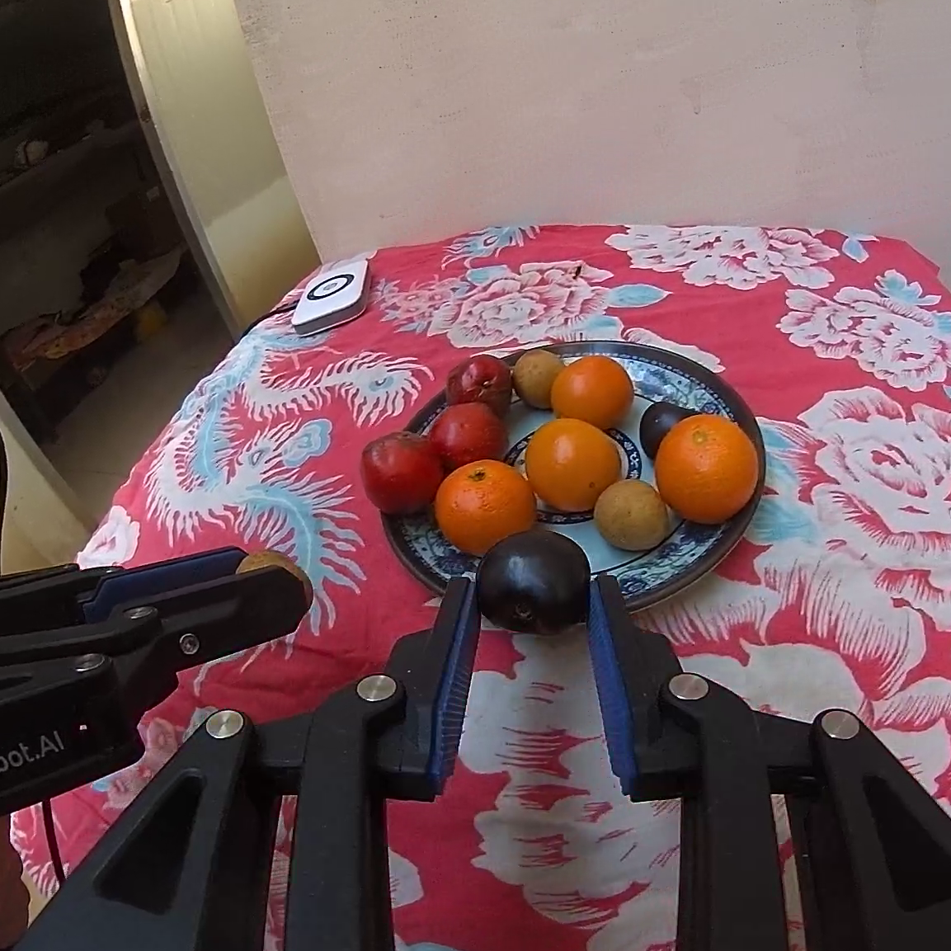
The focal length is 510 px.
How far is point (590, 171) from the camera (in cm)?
35.7
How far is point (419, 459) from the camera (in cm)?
17.0
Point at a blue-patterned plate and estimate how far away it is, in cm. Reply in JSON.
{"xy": [692, 548], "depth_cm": 15.8}
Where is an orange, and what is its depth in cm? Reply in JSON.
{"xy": [706, 467], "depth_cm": 14.8}
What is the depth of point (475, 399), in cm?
20.4
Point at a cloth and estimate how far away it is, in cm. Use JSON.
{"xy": [921, 575], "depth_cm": 13.7}
